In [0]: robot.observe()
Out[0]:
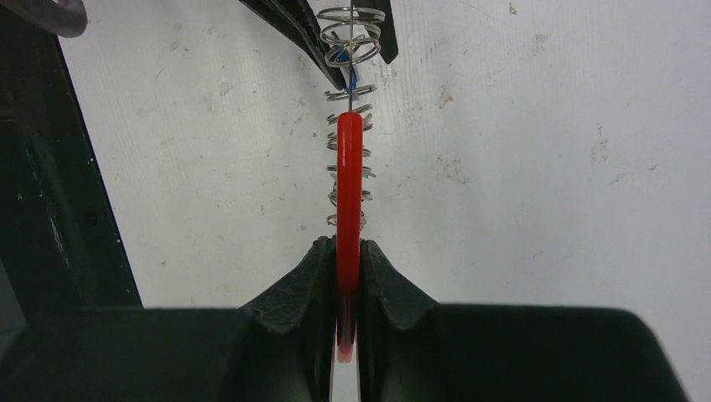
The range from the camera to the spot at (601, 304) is 15 inches.
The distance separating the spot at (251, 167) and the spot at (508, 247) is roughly 11 inches.
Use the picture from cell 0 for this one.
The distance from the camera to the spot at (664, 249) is 15 inches.
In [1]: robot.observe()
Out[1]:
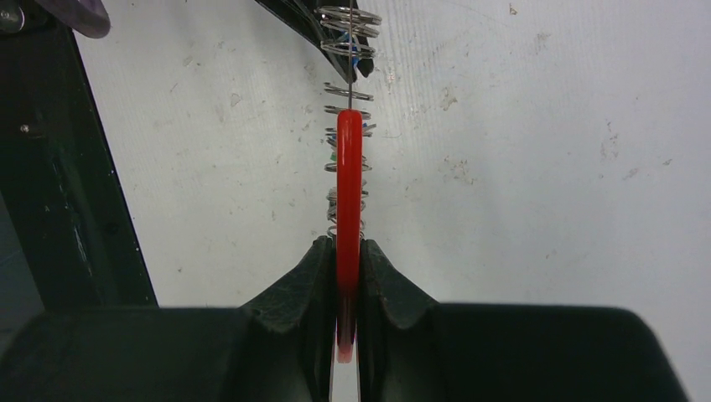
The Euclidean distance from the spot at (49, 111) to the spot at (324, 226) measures 12 inches.
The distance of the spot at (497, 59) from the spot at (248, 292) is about 14 inches.
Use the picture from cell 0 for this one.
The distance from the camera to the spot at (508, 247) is 15 inches.
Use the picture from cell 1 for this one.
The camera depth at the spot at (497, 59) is 13 inches.
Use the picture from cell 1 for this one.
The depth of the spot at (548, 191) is 14 inches.
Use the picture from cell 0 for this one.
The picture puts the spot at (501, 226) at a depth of 14 inches.
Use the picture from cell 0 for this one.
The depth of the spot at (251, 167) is 14 inches.
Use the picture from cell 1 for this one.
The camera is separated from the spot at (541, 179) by 14 inches.
